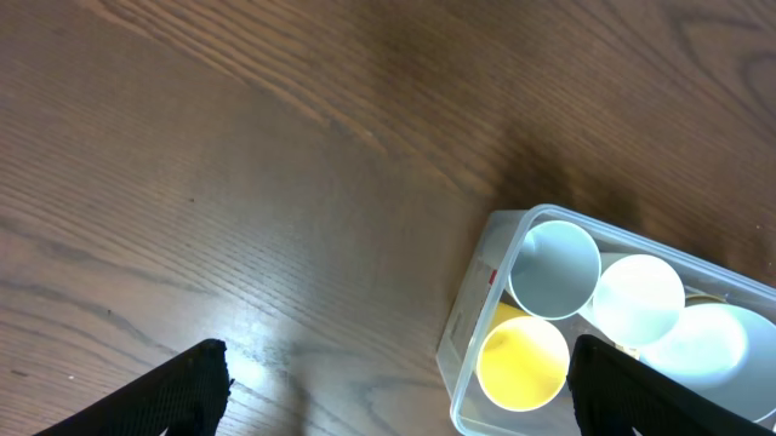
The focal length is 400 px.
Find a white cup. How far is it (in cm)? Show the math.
Position in the image: (634, 308)
Edges: (597, 285), (678, 316)
Size in the image = sqrt((678 - 597)^2 + (316 - 285)^2) = 87 px
Real size: about 7.3 cm
Depth = focal length * real size / size in the image = 400 * 7.3 / 87 = 33.6 cm
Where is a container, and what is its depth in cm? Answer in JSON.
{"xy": [480, 418], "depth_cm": 31.6}
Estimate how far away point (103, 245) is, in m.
0.34
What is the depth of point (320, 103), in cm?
35.2
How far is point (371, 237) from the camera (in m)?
0.37
